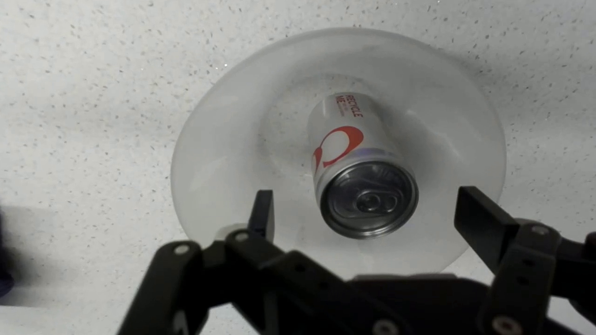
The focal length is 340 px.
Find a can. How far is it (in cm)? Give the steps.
Position in the image: (363, 176)
Edge pixels: (314, 182), (397, 149)
Size in pixels = √((397 − 314)² + (182 − 149)²) = 89 px
True size ≈ 4.8 cm
Distance from the camera = focal length × true size / size in pixels = 340 × 4.8 / 89 = 18.3 cm
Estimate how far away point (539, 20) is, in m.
0.239
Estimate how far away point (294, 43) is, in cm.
16.0
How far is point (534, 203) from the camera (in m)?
0.325
